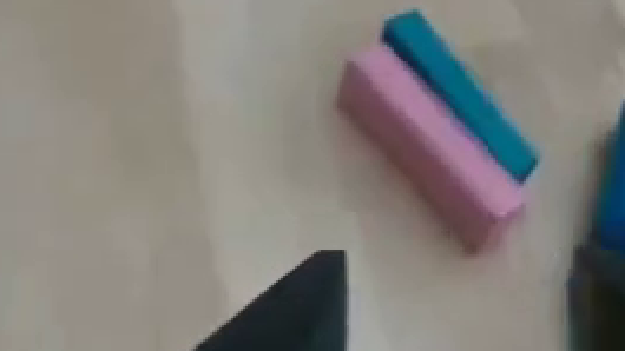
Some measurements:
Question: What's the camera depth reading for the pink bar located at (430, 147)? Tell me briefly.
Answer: Depth: 24.2 centimetres.

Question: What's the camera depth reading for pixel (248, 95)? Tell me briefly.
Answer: Depth: 27.0 centimetres.

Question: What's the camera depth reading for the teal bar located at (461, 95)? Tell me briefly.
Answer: Depth: 25.1 centimetres.

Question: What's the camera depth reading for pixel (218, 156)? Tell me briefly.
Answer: Depth: 25.5 centimetres.

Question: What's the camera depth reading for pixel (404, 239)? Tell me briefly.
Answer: Depth: 24.8 centimetres.

